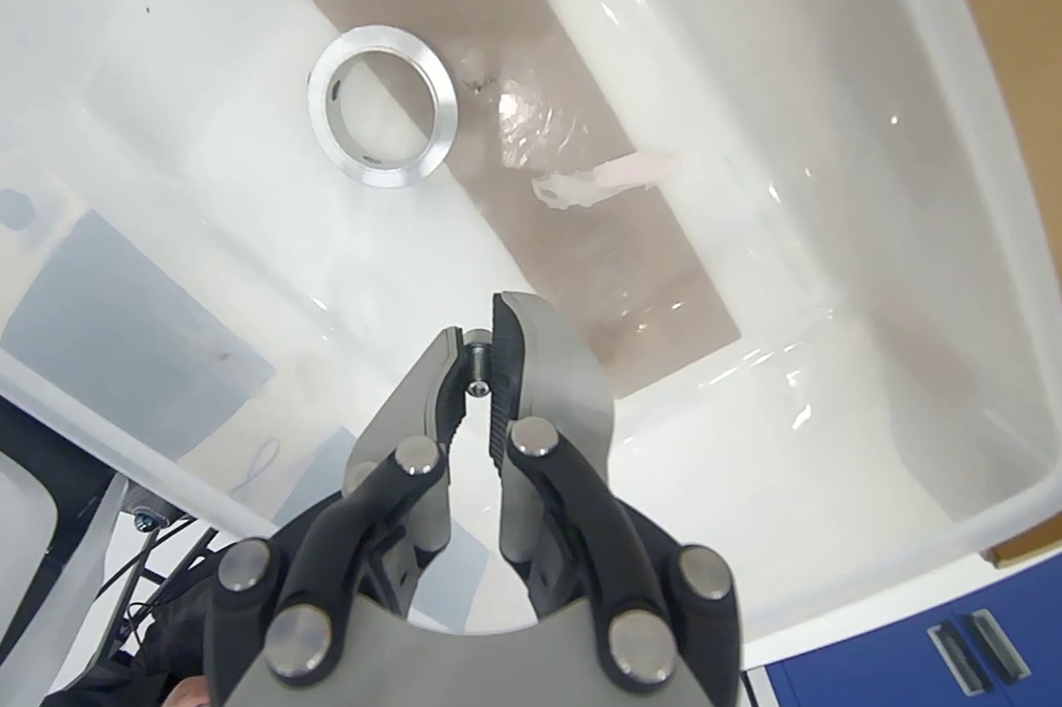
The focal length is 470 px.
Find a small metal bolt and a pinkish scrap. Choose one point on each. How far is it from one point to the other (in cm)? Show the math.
Small metal bolt: at (474, 370), depth ~ 12.5 cm
Pinkish scrap: at (606, 176), depth ~ 17.3 cm
Gap across the image ~ 8.3 cm
Depth gap = 17.3 - 12.5 = 4.8 cm
Distance = sqrt(gap across the image**2 + depth gap**2) = sqrt(8.3**2 + 4.8**2) = 9.6 cm
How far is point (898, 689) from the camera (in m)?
0.669
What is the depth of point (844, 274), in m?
0.186
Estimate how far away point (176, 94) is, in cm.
16.2
